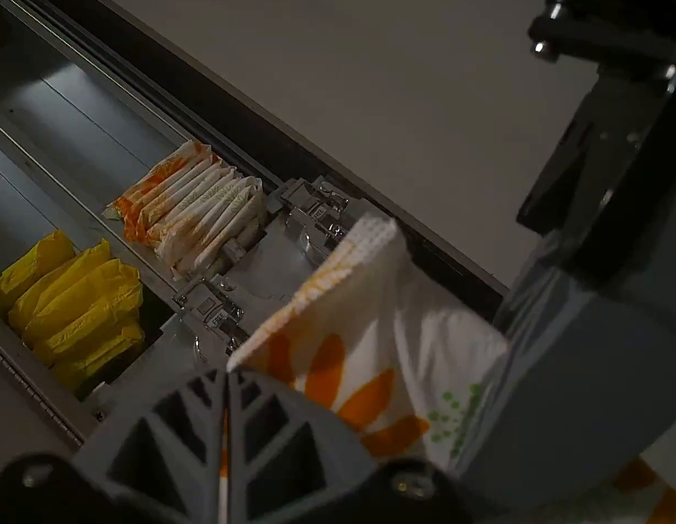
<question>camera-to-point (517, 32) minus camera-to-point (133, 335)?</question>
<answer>9.7 inches</answer>
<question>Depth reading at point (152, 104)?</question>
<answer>18.2 inches</answer>
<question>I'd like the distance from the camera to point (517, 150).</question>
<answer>24.5 inches</answer>
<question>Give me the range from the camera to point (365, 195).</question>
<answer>17.7 inches</answer>
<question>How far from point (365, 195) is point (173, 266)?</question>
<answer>6.7 inches</answer>
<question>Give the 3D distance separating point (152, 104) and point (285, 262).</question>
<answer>7.8 inches</answer>
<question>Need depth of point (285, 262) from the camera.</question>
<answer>16.2 inches</answer>
